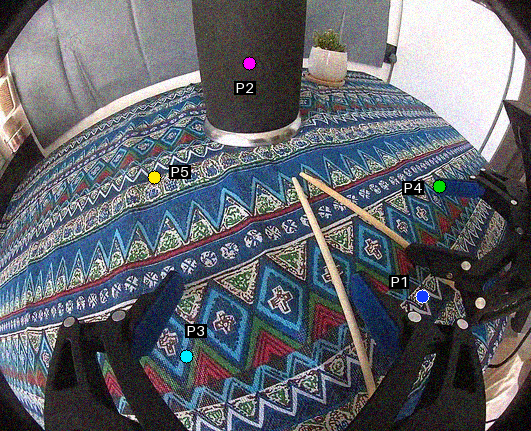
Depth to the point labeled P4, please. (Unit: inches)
I'd estimate 6.0 in.
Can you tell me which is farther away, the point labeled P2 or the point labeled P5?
Looks like the point labeled P5.
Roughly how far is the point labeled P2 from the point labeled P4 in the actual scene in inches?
Best guess: 8.4 in.
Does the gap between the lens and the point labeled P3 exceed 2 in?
Yes
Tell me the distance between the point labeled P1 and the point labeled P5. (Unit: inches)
About 9.5 in.
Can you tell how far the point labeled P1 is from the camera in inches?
About 4.0 in.
